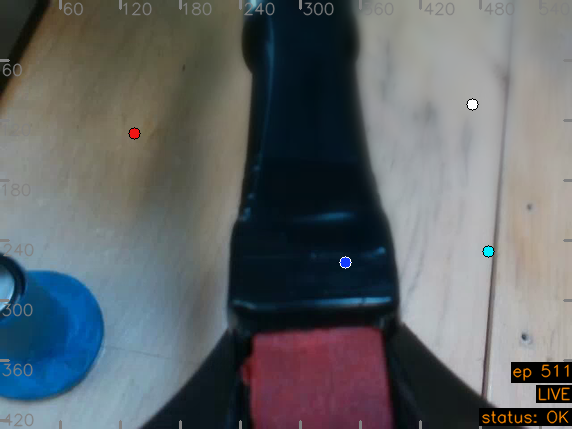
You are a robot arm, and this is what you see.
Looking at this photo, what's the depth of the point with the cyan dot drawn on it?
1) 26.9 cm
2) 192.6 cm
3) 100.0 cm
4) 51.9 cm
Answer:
1
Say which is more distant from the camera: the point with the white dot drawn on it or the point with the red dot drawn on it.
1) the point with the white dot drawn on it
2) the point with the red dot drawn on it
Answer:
1
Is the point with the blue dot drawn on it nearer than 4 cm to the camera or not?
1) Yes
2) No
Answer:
2
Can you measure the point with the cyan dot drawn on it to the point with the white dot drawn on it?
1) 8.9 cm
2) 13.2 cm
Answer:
1
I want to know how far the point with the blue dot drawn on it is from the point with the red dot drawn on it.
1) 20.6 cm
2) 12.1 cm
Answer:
1
